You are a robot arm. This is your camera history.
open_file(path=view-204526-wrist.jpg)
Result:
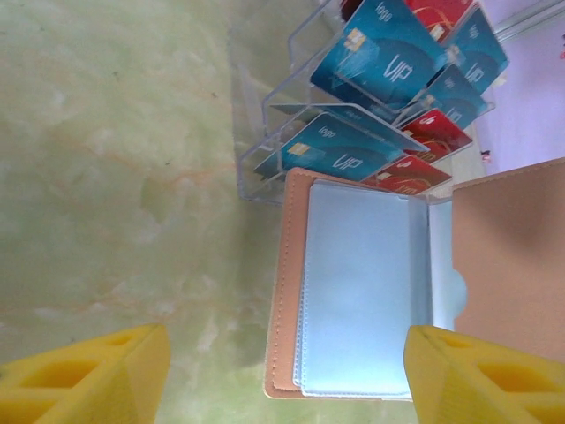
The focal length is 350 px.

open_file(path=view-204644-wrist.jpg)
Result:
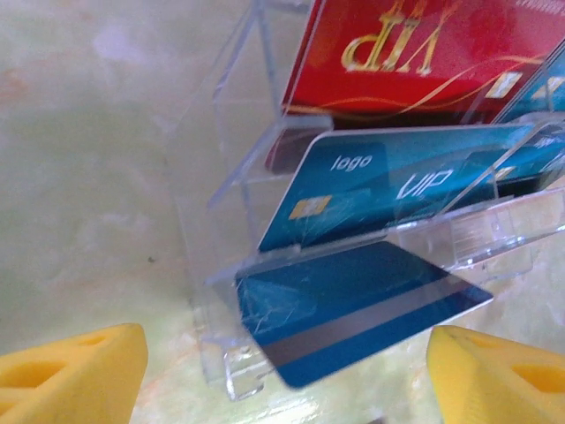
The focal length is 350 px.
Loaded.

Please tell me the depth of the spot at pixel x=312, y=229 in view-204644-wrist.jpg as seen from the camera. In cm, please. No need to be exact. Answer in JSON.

{"answer_cm": 10}

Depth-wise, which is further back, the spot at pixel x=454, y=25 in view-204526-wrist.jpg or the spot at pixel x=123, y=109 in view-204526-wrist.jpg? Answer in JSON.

{"answer": "spot at pixel x=454, y=25 in view-204526-wrist.jpg"}

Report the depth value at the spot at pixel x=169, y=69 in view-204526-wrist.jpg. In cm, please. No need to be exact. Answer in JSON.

{"answer_cm": 17}

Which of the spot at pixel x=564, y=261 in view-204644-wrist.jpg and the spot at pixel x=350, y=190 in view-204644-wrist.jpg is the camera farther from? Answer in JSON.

{"answer": "spot at pixel x=564, y=261 in view-204644-wrist.jpg"}

